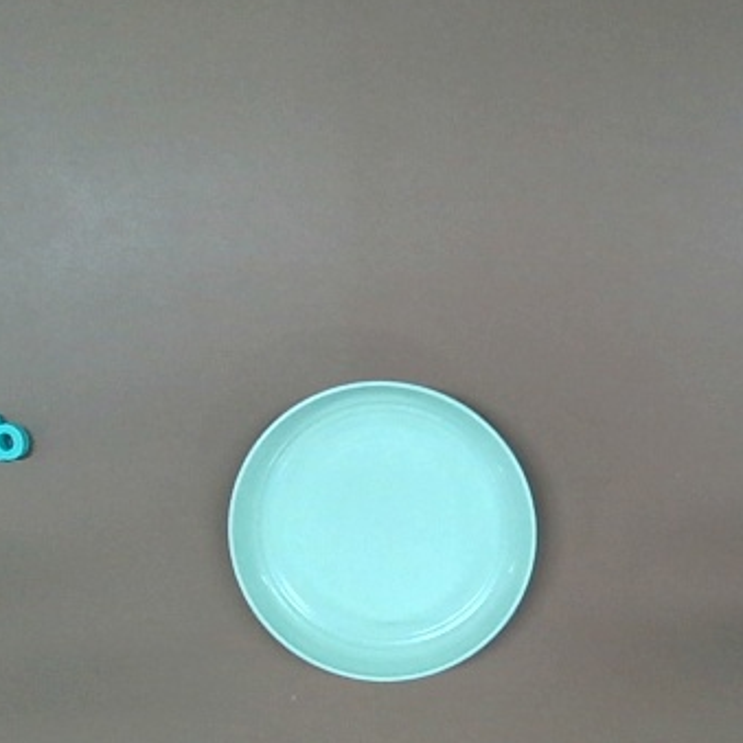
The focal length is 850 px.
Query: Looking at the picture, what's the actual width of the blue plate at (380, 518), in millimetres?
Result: roughly 199 millimetres
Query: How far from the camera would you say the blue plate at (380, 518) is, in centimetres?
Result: Close to 56.5 centimetres.
